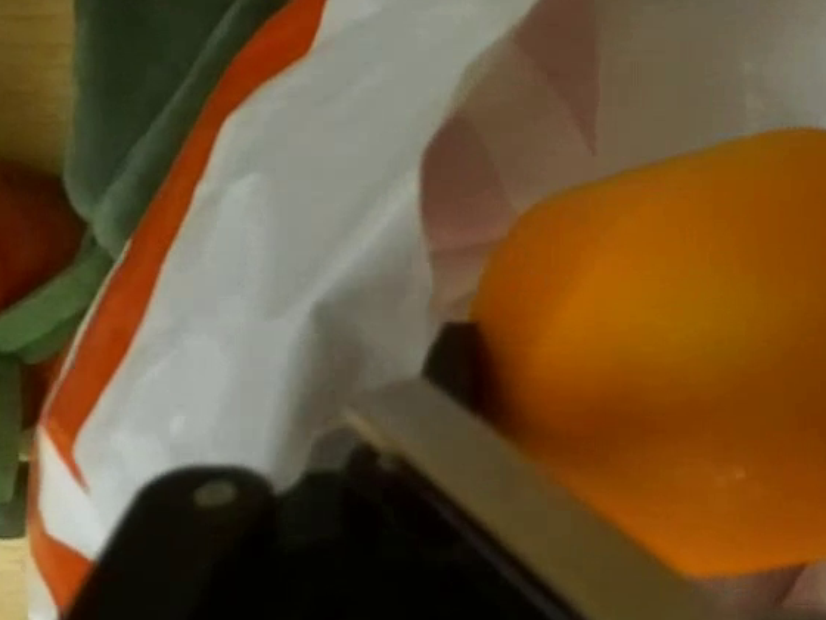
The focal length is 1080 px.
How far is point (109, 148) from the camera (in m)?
0.254
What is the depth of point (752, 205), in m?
0.140
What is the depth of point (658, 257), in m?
0.138
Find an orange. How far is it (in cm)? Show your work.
Pixel: (730, 309)
Endpoints: (679, 156), (799, 563)
Apparent span = √((799 − 679)² + (563 − 156)²) = 424 px
Actual span ≈ 5.6 cm
Distance = focal length × actual span ÷ apparent span = 1080 × 5.6 ÷ 424 = 14.3 cm
